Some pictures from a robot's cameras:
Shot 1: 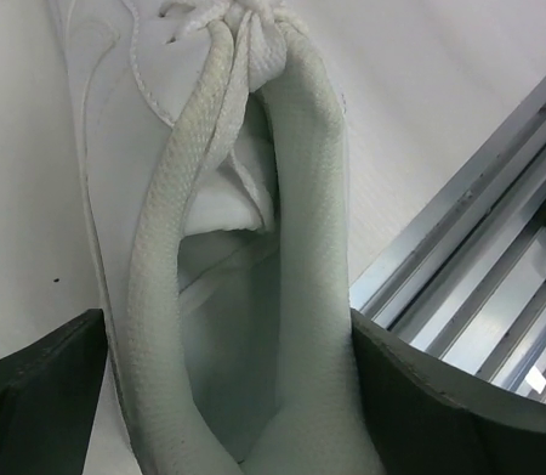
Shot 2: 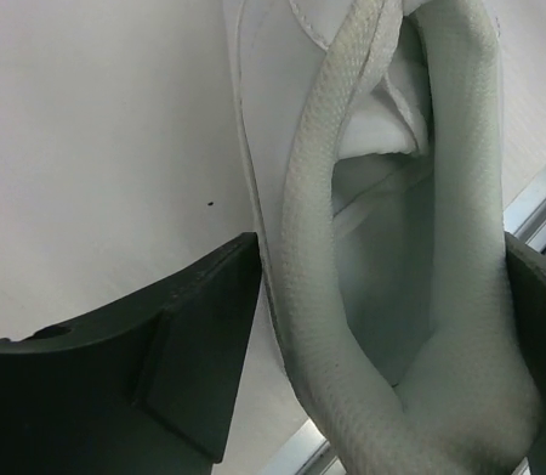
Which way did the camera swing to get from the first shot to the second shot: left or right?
left
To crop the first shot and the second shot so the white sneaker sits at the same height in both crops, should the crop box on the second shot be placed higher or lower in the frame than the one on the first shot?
higher
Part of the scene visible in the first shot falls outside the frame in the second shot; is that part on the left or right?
right
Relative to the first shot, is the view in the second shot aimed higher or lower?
lower
